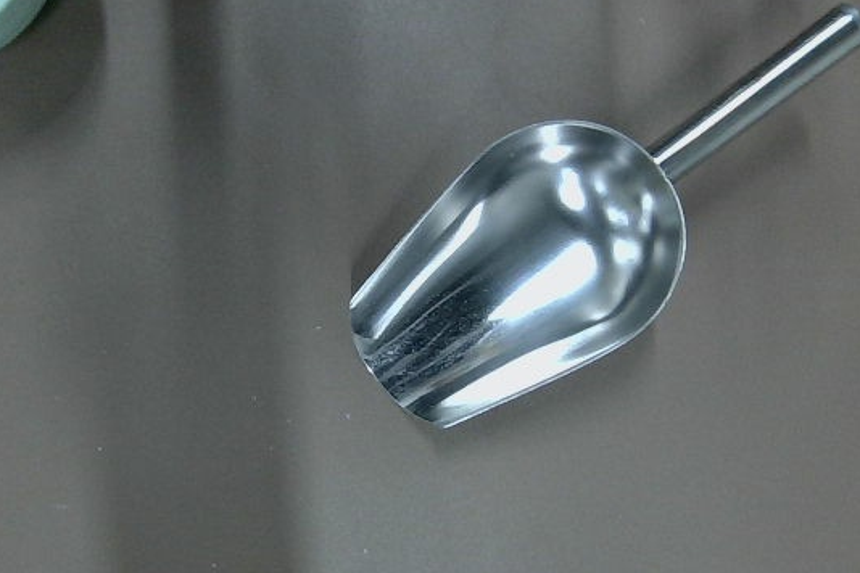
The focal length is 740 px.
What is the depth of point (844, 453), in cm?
34.6
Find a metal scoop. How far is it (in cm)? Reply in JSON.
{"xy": [543, 261], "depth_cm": 32.0}
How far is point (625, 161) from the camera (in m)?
0.31
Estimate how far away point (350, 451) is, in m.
0.34
